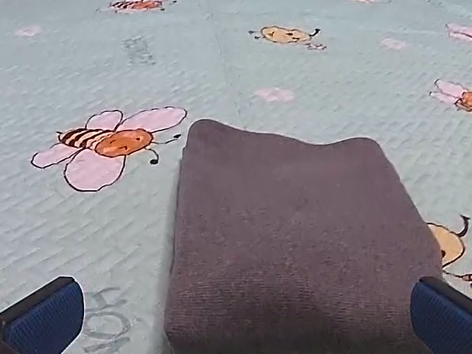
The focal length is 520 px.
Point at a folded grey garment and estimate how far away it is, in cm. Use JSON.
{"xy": [296, 253], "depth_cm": 35.0}
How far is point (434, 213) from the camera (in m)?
0.489
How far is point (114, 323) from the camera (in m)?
0.354
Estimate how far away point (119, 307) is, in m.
0.367
